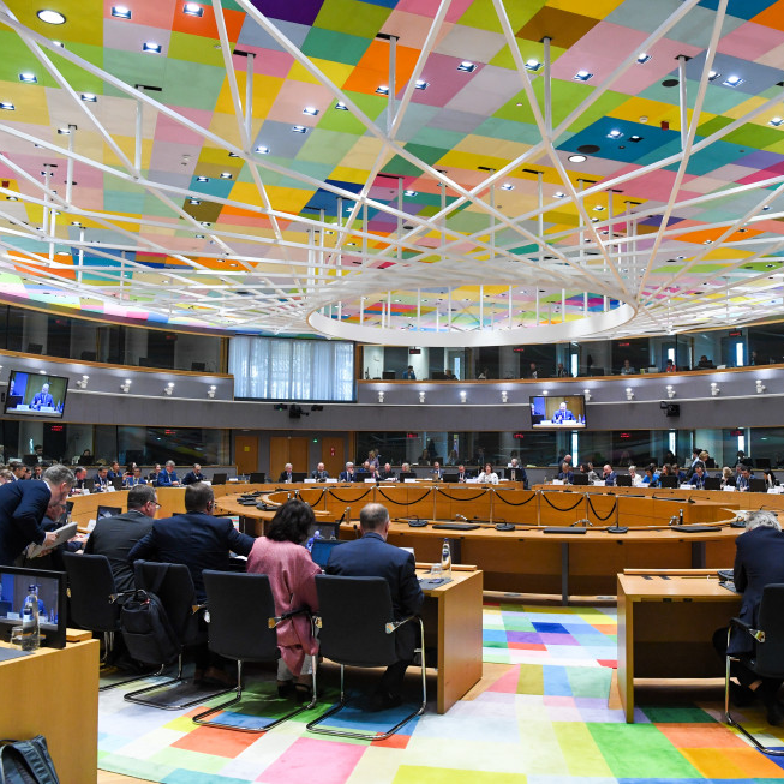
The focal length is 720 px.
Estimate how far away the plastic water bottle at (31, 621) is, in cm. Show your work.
Edges: (30, 585), (30, 651)
Physical span ≈ 28.8 cm
Apparent span = 651 − 585 = 66 px
Distance = focal length × physical span ÷ apparent span = 720 × 28.8 ÷ 66 = 314.2 cm
